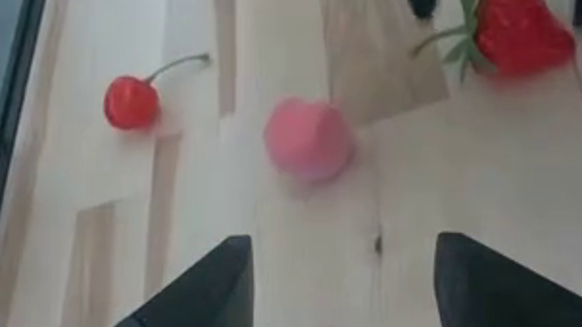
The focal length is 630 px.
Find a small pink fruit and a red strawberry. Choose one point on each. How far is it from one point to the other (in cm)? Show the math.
Small pink fruit: at (308, 135), depth ≈ 21.7 cm
Red strawberry: at (517, 43), depth ≈ 20.2 cm
Gap in the image plane ≈ 7.4 cm
Depth gap = 21.7 − 20.2 = 1.5 cm
Straight-line distance = √(gap in the image plane² + depth gap²) = √(7.4² + 1.5²) = 7.6 cm
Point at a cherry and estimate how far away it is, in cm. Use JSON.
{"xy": [133, 99], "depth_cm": 28.3}
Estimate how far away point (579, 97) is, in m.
0.20
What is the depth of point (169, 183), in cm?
27.3
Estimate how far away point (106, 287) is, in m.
0.26
